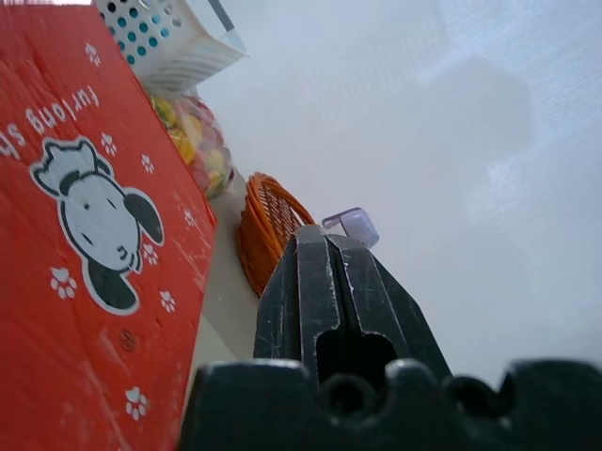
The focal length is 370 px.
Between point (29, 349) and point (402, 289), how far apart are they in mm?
95

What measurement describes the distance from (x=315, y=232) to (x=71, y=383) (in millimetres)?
81

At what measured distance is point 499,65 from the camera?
561 mm

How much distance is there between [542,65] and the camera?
21.70 inches

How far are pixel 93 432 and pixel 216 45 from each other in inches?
12.65

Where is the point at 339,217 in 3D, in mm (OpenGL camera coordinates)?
(67, 13, -572)

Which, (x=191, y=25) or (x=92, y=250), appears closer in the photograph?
(x=92, y=250)

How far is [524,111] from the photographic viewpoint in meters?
0.570

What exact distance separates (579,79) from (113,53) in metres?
0.643

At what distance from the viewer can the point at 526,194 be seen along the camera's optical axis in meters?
0.602

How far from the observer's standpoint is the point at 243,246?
430 mm

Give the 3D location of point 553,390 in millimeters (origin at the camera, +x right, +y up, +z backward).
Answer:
(34, -22, -48)

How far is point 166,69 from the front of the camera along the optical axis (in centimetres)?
34.4

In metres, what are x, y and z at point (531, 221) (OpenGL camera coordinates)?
(0.393, 0.007, -0.612)

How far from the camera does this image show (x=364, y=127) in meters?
0.613

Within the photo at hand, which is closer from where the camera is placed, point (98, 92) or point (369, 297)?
point (369, 297)

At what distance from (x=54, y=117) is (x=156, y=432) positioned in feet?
0.381

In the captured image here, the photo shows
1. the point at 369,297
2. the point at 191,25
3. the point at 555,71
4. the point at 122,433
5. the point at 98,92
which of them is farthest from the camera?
the point at 555,71

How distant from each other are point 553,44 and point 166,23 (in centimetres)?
55.0

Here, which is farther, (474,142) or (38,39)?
(474,142)

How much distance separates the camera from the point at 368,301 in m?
0.067

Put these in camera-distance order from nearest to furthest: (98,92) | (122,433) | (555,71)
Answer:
(122,433) → (98,92) → (555,71)

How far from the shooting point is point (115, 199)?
0.151 m
